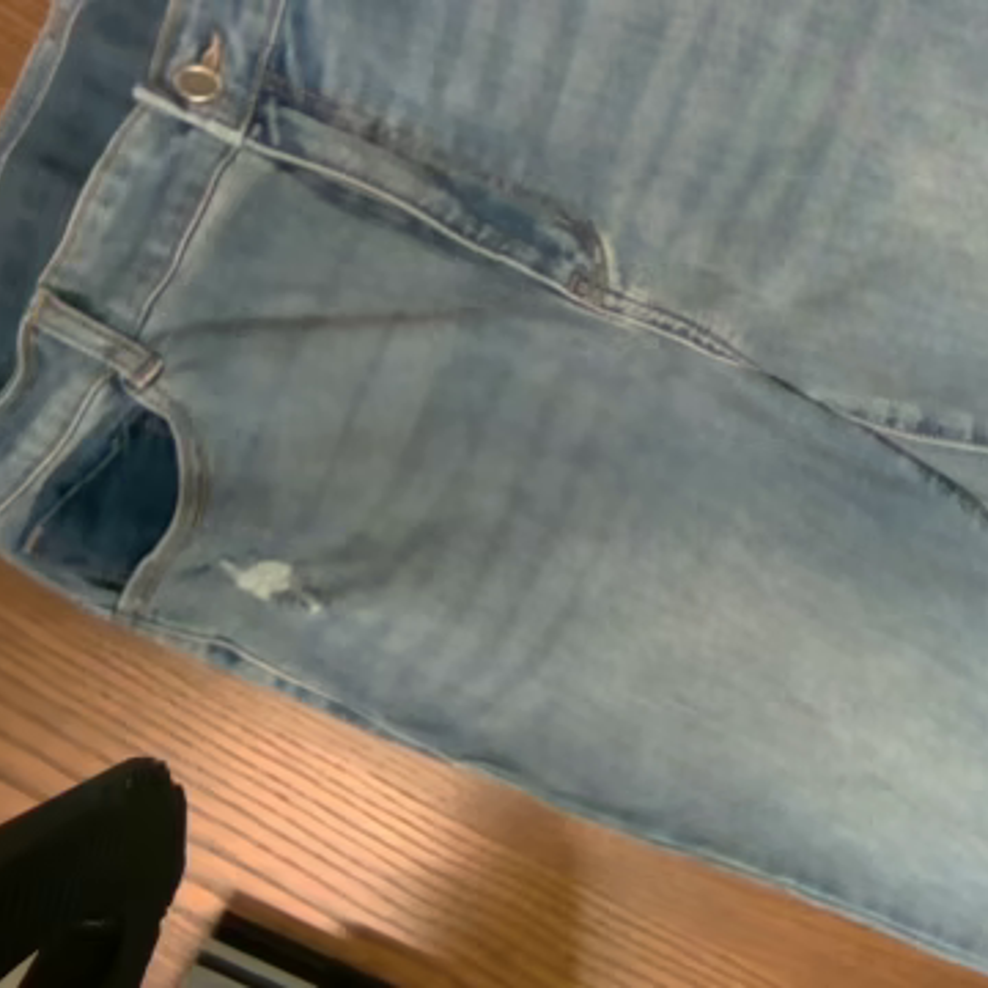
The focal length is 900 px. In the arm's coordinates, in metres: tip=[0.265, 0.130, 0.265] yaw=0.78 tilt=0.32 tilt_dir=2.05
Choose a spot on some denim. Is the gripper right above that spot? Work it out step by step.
Denim: at (563, 371)
Spot straight below the gripper: (544, 476)
Offset right in the image ≈ 0.008 m
Offset up in the image ≈ 0.042 m
Image right, in the arm's axes = (cos(yaw), sin(yaw)) = (cos(0.78), sin(0.78)) = (0.711, 0.703)
Image up, in the arm's axes = (-sin(yaw), cos(yaw)) = (-0.703, 0.711)
Move = offset right × image right + offset up × image up = 0.008 × (0.711, 0.703) + 0.042 × (-0.703, 0.711) = (-0.024, 0.035) m
Target = tip + move = (0.265, 0.130) + (-0.024, 0.035) = (0.241, 0.165) m
Distance to move = √((-0.024)² + 0.035²) = 0.042 m
Lined up (within 0.02 m)? 0.042 ≥ 0.02, so no
